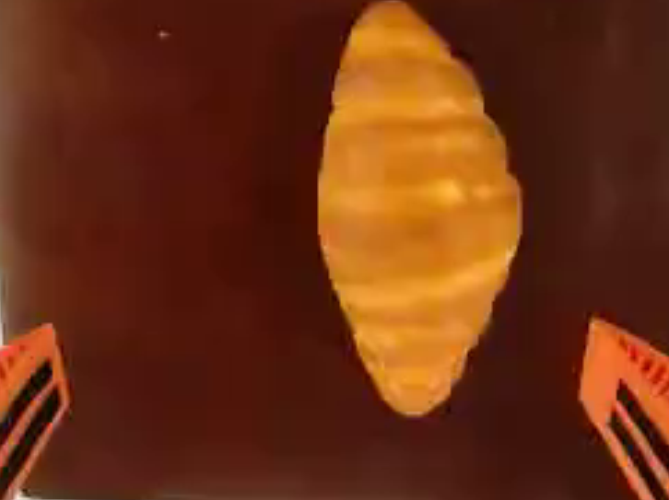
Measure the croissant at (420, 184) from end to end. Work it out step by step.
Physical size ≈ 13.5 cm
Opposite edges: (420, 17), (420, 412)
Size in pixels = 412 − 17 = 395 px
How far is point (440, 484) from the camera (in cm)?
26.9
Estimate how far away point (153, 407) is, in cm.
27.2
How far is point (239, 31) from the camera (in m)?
0.235
